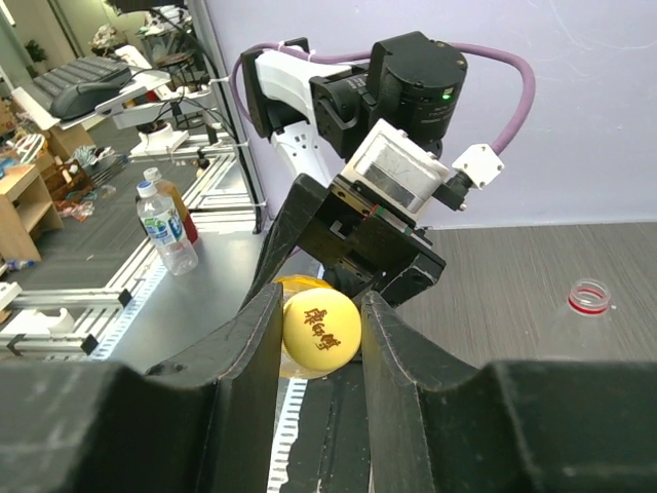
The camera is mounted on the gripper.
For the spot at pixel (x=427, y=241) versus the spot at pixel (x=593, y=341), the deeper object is the spot at pixel (x=593, y=341).
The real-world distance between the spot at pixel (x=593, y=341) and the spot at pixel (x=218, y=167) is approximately 1089 mm.
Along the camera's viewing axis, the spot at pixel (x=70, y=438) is 34 mm out.
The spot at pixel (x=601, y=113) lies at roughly 701 mm from the camera.
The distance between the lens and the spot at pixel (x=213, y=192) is 1100 mm.
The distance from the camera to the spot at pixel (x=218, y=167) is 1225 mm.
